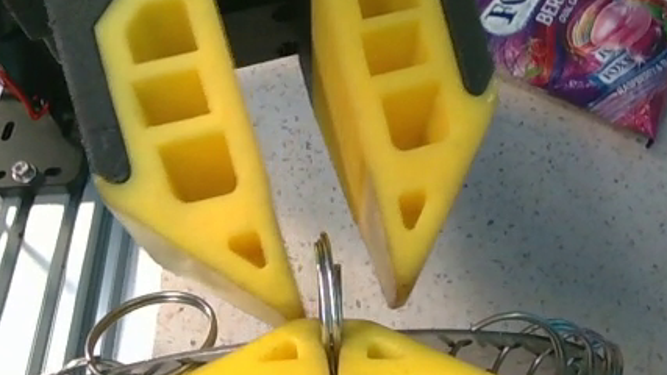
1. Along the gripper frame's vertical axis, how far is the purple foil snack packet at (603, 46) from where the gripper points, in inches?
Down by 2.2 in.
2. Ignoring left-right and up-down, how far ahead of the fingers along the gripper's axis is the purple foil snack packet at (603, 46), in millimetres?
313 mm.
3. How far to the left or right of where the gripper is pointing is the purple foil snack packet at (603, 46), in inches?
Right by 7.0 in.
